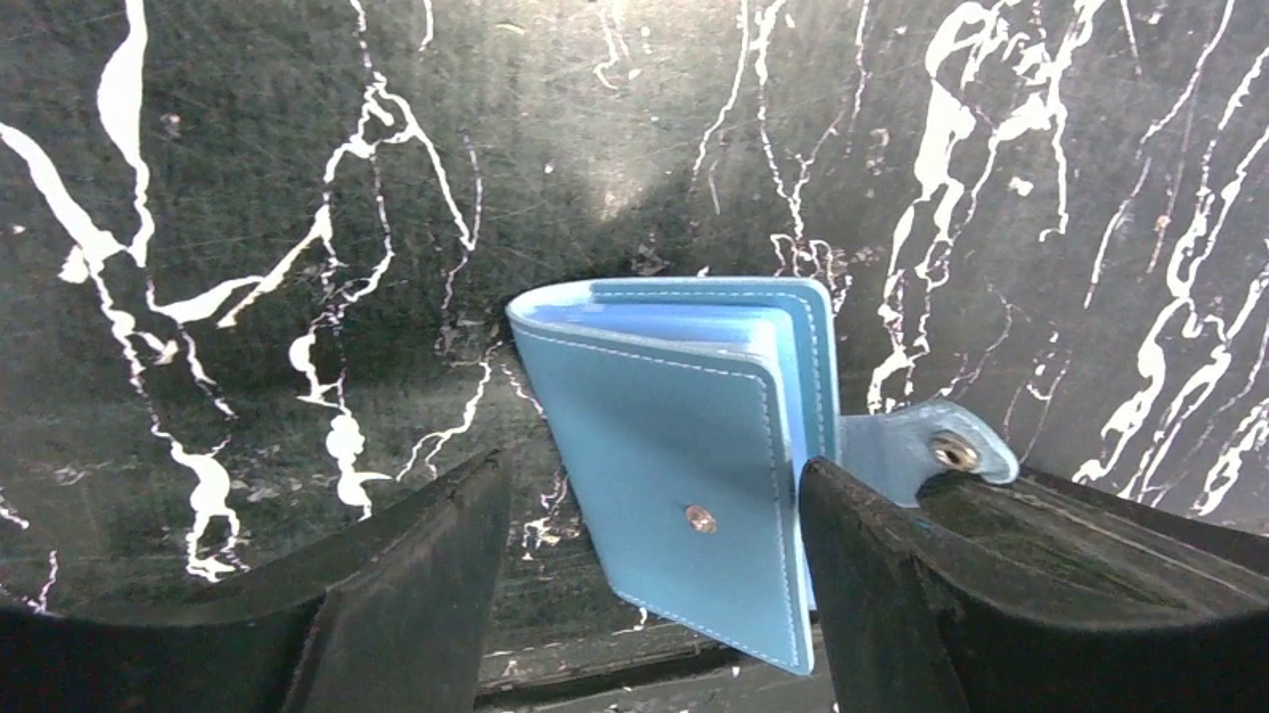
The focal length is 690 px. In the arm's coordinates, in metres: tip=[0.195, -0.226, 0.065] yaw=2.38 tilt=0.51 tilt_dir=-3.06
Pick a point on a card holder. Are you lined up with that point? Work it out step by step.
Card holder: at (675, 432)
Where the gripper would land: (622, 423)
Error right in the image: about 0.010 m
Error up in the image: about 0.003 m
Image right, in the arm's axes = (cos(yaw), sin(yaw)) = (cos(2.38), sin(2.38)) = (-0.724, 0.690)
Image up, in the arm's axes = (-sin(yaw), cos(yaw)) = (-0.690, -0.724)
Move = error right * image right + error up * image up = 0.010 * (-0.724, 0.690) + 0.003 * (-0.690, -0.724) = (-0.009, 0.005) m
Goal = tip + move = (0.195, -0.226) + (-0.009, 0.005) = (0.186, -0.221) m
Length of the move = sqrt((-0.009)^2 + 0.005^2) = 0.010 m
Lined up (within 0.02 m)? 0.010 < 0.02, so yes
